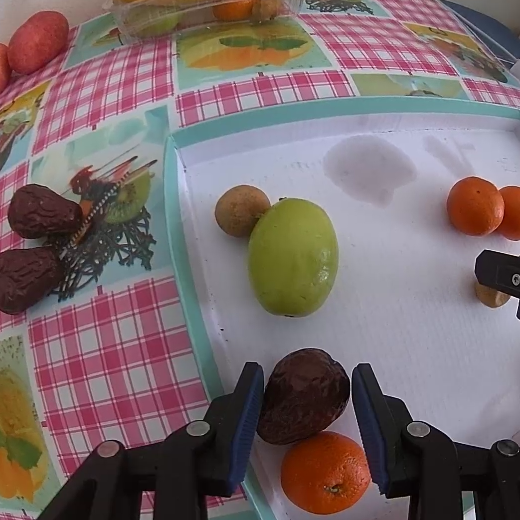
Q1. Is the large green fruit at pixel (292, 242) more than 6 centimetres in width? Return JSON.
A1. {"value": false}

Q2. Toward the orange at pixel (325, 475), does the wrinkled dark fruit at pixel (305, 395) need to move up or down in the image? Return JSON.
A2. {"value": "down"}

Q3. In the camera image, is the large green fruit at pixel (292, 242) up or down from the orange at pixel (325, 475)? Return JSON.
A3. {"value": "up"}

